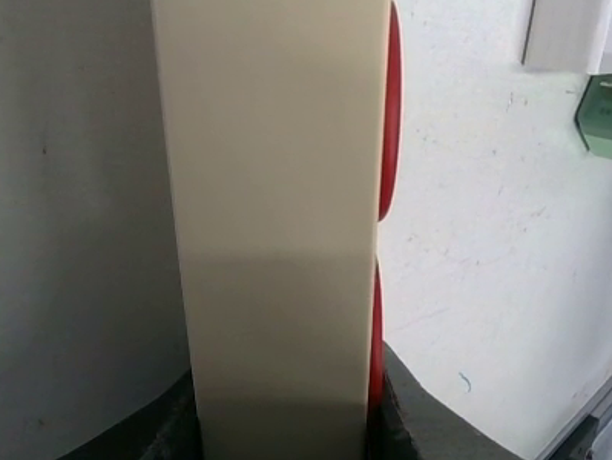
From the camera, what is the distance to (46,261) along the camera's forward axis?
0.107 m

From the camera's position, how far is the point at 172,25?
7.1cm

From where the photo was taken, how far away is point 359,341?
0.092 metres

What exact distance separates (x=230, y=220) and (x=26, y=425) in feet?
0.215

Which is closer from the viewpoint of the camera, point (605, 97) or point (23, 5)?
point (23, 5)

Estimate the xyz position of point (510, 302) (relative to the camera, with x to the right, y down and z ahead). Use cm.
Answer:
(10.4, 3.7, 29.7)

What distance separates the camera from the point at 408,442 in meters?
0.084

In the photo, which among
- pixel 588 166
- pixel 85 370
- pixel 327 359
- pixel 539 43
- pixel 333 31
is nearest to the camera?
pixel 333 31

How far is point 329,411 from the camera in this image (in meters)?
0.096

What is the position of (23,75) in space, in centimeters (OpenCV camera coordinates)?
(-4.4, -2.4, 9.6)

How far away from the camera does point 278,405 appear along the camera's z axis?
0.095 m

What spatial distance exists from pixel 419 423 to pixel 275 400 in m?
0.023

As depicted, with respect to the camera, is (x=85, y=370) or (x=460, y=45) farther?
(x=460, y=45)

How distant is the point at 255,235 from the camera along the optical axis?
83 millimetres

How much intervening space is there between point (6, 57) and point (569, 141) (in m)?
0.266

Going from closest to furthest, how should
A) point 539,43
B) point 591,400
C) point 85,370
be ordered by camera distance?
point 85,370, point 539,43, point 591,400

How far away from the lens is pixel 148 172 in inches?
4.61

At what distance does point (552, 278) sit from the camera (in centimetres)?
34.1

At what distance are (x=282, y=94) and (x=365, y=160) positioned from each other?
1.4 cm

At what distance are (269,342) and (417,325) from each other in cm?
14.5

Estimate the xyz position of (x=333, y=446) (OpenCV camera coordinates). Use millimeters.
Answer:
(5, 36, 99)

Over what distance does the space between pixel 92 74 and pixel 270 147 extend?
4.4 centimetres

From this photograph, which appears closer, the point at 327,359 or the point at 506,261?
the point at 327,359
